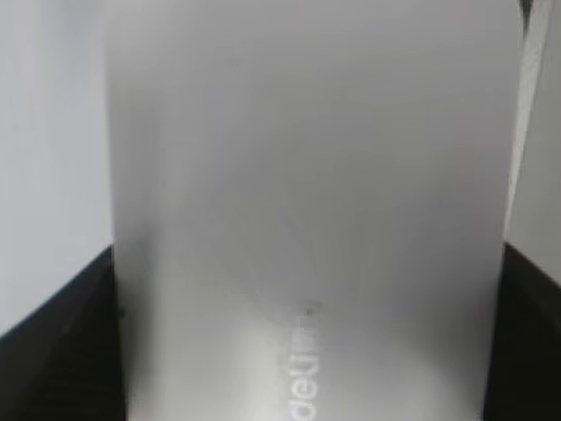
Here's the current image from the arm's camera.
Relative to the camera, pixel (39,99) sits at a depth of 7 inches.
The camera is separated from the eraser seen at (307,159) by 4 inches.
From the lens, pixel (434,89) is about 3 inches away.
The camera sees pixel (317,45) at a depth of 3 inches.
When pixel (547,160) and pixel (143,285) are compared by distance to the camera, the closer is pixel (143,285).
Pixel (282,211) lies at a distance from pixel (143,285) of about 1 inch.
